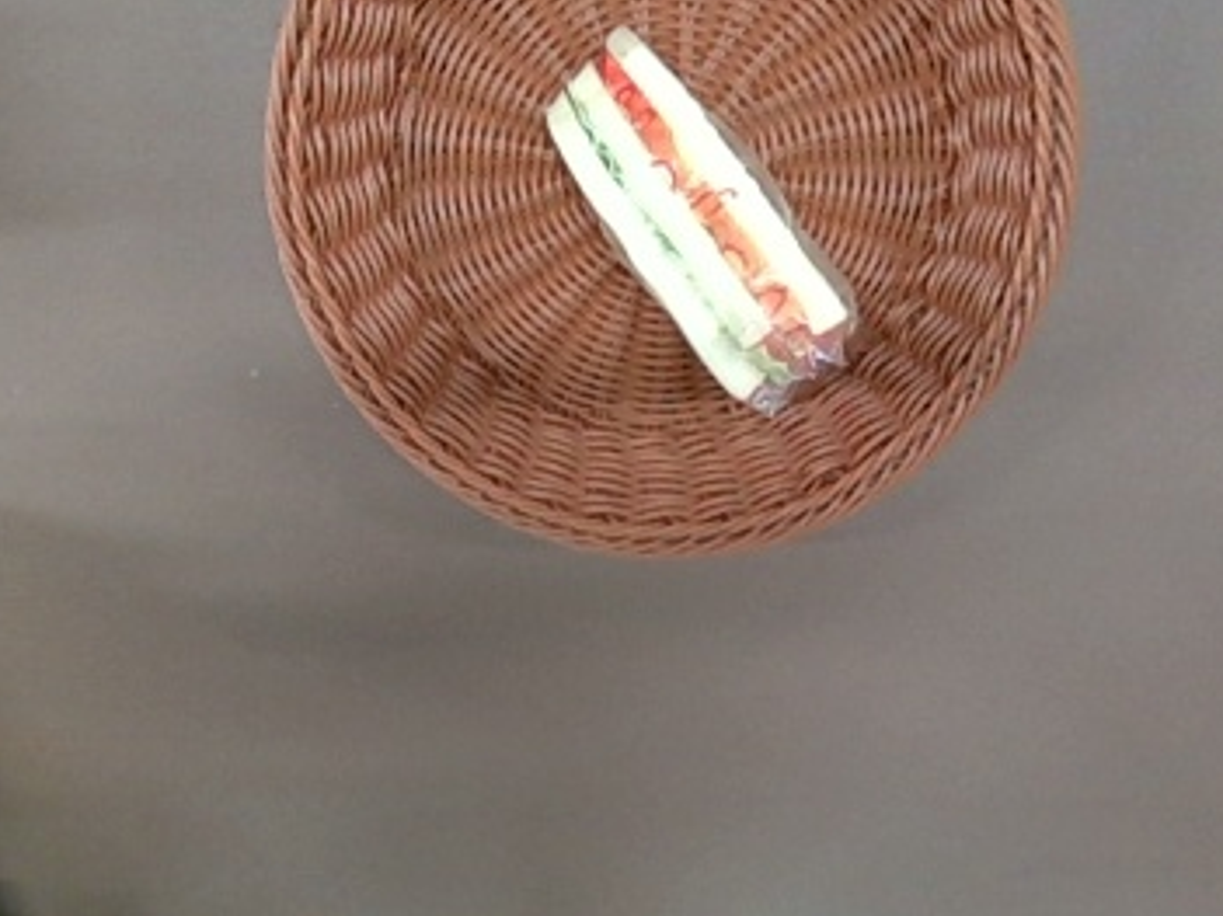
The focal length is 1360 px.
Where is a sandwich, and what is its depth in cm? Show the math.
Position in the image: (698, 217)
Edges: (631, 268), (757, 175)
Span in pixels = √((757 - 631)² + (268 - 175)²) = 157 px
Real span ≈ 5.2 cm
Distance from the camera = focal length × real span / span in pixels = 1360 × 5.2 / 157 = 45.0 cm
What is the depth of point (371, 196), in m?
0.52
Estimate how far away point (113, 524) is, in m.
0.60
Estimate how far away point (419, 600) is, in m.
0.61
